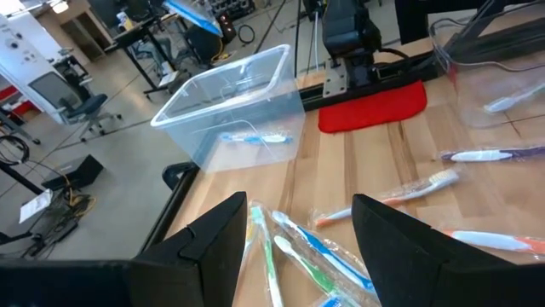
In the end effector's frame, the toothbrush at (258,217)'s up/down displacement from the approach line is 17.5 cm down.
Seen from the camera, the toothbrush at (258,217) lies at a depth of 41.8 cm.
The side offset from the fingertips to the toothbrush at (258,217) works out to 3.6 cm left.
